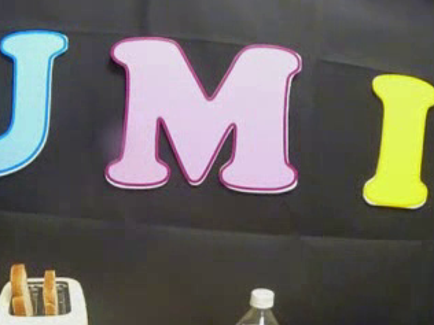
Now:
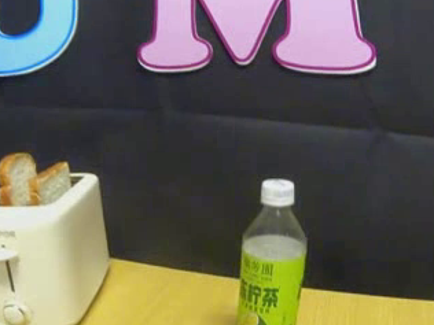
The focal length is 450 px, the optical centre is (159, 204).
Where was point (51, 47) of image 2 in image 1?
[20, 155]
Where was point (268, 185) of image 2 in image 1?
[256, 294]
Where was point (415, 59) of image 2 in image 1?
[325, 178]
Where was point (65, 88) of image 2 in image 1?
[26, 192]
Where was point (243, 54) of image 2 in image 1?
[196, 176]
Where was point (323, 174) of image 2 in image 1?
[254, 270]
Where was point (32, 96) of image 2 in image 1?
out of view
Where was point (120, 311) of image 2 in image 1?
out of view
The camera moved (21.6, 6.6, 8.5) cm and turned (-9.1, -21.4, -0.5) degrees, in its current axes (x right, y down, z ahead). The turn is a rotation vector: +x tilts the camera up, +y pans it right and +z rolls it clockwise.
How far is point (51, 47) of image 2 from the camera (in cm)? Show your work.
In image 1: (20, 155)
Lens distortion: too large to triangulate
Depth ≈ 66.8 cm
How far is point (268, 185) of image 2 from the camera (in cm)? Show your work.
In image 1: (256, 294)
Lens distortion: too large to triangulate
Depth ≈ 37.2 cm
